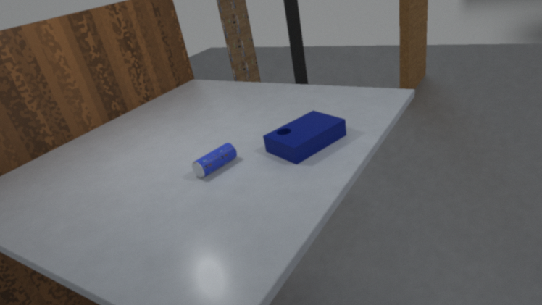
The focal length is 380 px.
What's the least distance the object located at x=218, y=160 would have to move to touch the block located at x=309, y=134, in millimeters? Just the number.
87
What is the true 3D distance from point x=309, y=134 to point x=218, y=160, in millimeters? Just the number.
275
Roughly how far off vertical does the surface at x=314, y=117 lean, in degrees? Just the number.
90
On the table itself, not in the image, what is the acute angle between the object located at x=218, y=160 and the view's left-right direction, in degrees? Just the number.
47
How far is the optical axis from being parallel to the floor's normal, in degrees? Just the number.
62
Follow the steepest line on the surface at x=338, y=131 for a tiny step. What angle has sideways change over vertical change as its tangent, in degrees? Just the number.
0
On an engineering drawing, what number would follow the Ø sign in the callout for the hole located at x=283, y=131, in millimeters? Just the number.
46
